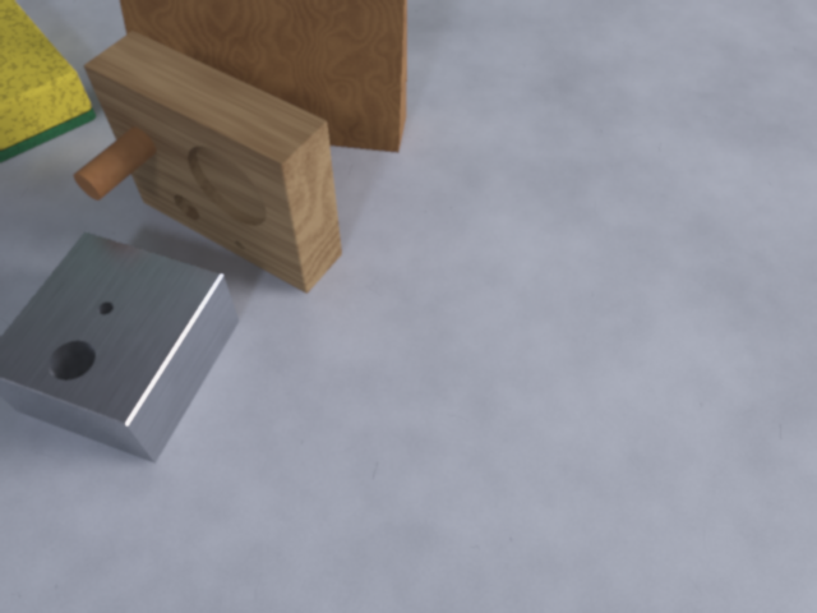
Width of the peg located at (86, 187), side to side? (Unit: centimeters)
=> 1.3 cm
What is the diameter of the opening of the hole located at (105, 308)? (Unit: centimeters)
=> 0.6 cm
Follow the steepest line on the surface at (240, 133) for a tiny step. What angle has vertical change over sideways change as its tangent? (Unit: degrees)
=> 0°
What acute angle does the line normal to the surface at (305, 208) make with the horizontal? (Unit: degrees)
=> 0°
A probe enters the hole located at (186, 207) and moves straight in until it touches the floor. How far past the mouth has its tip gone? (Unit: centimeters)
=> 0.5 cm
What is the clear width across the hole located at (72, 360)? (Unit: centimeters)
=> 1.6 cm
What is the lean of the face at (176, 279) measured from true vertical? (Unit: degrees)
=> 90°
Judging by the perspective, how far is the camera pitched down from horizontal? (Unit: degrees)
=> 56°
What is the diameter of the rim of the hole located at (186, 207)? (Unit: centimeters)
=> 1.5 cm
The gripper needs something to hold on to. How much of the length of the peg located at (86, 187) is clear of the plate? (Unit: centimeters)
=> 3.1 cm
